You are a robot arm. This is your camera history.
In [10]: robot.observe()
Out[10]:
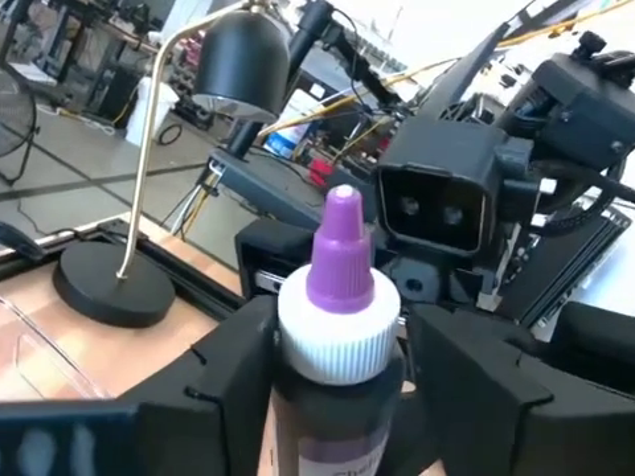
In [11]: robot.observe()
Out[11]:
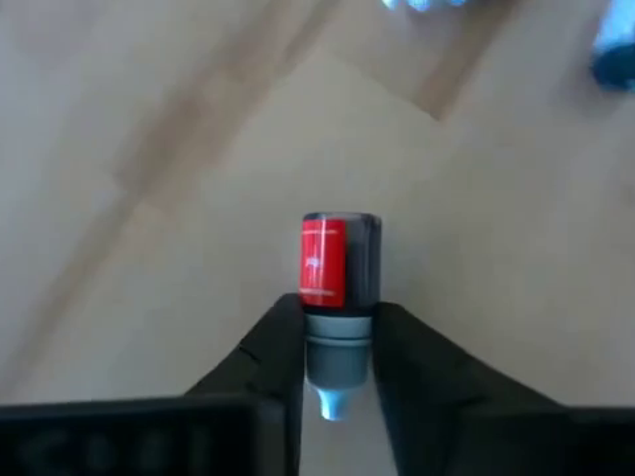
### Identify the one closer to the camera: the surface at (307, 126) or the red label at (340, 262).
the red label at (340, 262)

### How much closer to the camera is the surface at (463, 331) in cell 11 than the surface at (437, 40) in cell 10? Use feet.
11.6 feet

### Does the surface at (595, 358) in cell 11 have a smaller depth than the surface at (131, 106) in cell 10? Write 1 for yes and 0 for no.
1

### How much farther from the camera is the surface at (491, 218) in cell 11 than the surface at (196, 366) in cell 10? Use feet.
0.2 feet

